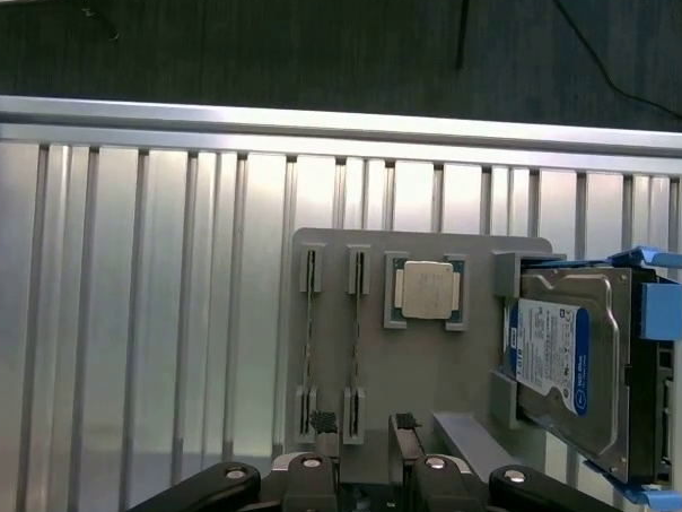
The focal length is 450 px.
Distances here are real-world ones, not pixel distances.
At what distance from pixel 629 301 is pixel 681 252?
221 millimetres

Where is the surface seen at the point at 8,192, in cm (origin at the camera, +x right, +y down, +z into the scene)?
(-26.6, -5.1, 35.3)

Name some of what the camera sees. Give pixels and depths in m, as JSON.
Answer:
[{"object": "processor chip", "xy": [425, 292], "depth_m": 0.337}, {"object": "grey tray", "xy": [435, 367], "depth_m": 0.348}]

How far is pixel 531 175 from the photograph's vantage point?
1.214 ft

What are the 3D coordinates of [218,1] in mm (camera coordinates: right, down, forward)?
(-342, -709, 1237)

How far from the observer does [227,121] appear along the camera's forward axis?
359 mm

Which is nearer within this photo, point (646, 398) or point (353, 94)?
point (646, 398)

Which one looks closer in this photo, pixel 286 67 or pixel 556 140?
pixel 556 140

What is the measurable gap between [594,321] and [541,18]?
134.3 cm

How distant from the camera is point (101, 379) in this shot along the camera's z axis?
1.145ft

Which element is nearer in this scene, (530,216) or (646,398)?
(646,398)

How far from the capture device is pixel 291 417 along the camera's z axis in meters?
0.344

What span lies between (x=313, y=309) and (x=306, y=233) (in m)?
0.060

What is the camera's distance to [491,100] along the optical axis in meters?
1.248

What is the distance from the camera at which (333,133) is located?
36.6cm

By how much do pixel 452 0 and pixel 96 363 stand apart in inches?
52.19

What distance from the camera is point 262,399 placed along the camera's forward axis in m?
0.351

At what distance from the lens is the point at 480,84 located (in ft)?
4.101
